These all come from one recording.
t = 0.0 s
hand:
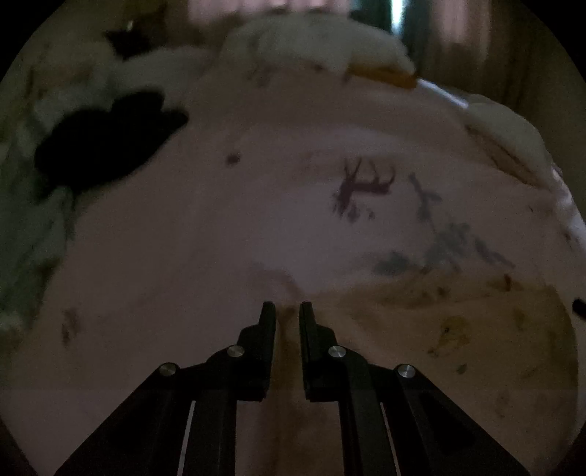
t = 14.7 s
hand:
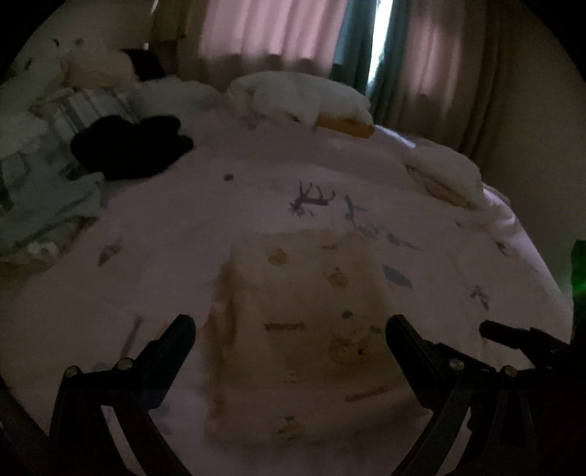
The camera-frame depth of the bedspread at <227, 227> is 316 mm.
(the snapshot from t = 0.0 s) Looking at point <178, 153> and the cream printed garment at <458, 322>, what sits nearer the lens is the cream printed garment at <458, 322>.
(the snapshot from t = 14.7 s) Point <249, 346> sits 159 mm from the camera.
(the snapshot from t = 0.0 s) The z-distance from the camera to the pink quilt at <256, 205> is 220 mm.
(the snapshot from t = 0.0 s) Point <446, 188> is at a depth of 260 mm.
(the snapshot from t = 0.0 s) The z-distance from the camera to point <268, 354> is 77 mm.
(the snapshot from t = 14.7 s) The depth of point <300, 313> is 185 mm.
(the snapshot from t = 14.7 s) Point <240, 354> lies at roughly 153 mm from the camera.
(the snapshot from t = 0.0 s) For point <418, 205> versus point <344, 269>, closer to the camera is point <344, 269>.
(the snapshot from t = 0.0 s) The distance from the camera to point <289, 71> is 393 mm.
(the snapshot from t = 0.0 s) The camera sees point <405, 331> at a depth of 128 mm.
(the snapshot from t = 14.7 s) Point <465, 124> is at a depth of 1036 mm.
